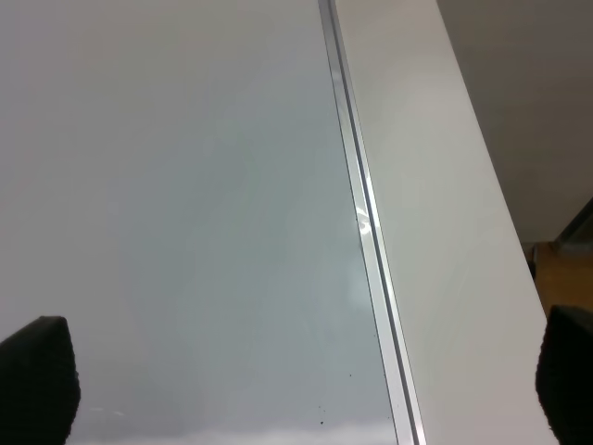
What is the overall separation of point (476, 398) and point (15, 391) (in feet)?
1.071

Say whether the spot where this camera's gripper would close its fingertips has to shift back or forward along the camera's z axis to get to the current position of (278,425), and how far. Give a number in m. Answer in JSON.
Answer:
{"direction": "forward", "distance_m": 0.220}

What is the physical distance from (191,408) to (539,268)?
101.1 centimetres

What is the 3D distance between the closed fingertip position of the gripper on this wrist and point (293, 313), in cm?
26.7

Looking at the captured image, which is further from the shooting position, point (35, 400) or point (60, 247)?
point (60, 247)

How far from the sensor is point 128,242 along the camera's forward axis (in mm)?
405

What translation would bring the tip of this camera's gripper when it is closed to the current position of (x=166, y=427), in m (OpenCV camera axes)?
(-0.080, 0.089, 0.214)

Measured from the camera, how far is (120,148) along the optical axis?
455mm

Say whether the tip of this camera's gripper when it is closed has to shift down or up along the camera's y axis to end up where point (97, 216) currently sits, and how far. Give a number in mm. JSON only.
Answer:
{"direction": "up", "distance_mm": 38}

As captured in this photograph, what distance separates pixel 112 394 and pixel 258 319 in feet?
0.332

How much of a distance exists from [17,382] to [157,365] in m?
0.271

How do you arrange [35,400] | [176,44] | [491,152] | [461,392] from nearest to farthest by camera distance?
[35,400] < [461,392] < [176,44] < [491,152]

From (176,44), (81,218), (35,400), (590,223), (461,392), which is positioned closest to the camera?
(35,400)

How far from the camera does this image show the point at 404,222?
1.448 ft

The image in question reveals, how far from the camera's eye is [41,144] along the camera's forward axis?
45.0 cm

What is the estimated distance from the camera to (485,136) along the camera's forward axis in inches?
35.14

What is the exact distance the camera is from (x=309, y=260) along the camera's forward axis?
1.349 ft

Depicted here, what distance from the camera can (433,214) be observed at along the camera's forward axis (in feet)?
1.472

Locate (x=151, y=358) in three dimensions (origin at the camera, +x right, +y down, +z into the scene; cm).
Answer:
(-9.1, 8.4, 35.7)

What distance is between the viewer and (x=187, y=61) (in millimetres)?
525

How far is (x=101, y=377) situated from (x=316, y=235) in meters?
0.179

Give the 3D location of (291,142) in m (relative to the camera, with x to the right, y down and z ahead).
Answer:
(-0.003, -0.072, 0.478)

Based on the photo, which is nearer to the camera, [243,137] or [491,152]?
[243,137]

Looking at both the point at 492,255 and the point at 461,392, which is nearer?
the point at 461,392

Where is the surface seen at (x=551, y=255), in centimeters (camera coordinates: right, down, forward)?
(54.4, 6.2, 119.1)

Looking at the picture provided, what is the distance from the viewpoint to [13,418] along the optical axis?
93 mm

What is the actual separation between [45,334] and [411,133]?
0.435 metres
